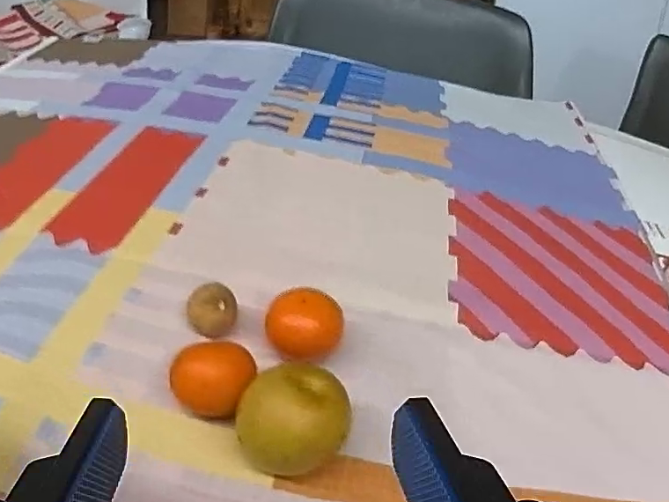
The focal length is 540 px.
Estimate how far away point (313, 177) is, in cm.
42.6
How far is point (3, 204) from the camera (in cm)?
37.6
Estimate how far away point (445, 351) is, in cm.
29.1
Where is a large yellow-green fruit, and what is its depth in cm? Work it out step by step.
Pixel: (292, 412)
Edges: (236, 419), (350, 419)
Apparent size = 350 - 236 = 114 px
Real size ≈ 4.6 cm
Distance = focal length * real size / apparent size = 540 * 4.6 / 114 = 21.8 cm
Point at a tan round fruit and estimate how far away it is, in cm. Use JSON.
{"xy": [209, 306], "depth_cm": 27.9}
